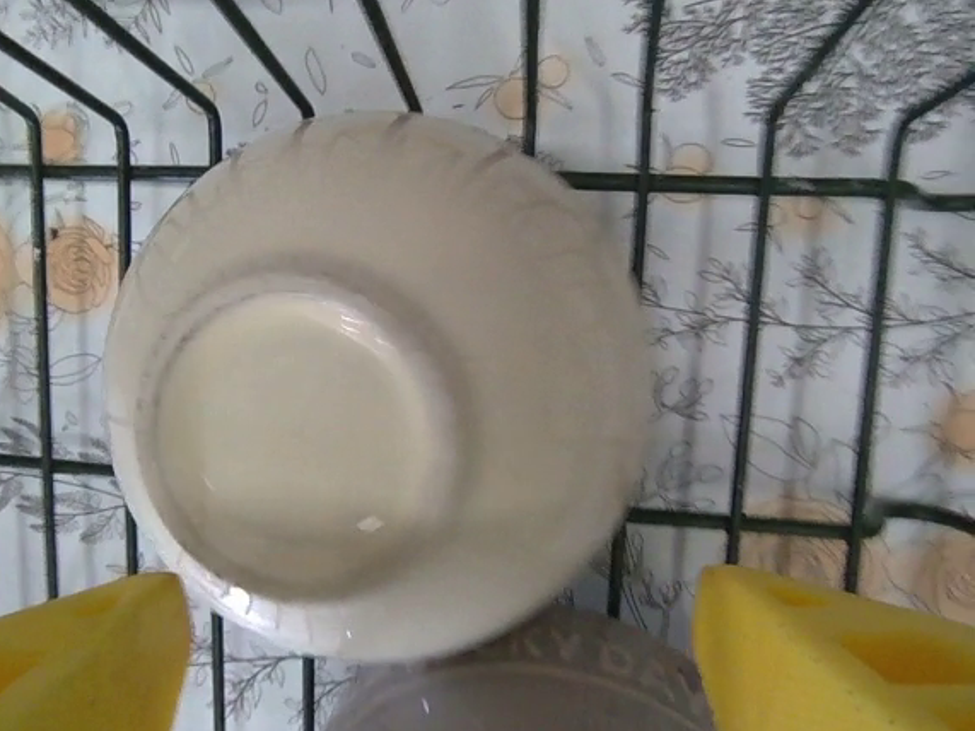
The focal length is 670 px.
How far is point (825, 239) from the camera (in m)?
0.163
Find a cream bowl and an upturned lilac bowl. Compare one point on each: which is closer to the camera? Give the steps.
Cream bowl: at (379, 383), depth ~ 9.3 cm
Upturned lilac bowl: at (566, 699), depth ~ 12.8 cm
Comparison: 9.3 < 12.8
Closer: cream bowl
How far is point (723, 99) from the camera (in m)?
0.164
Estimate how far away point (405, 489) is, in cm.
9.4
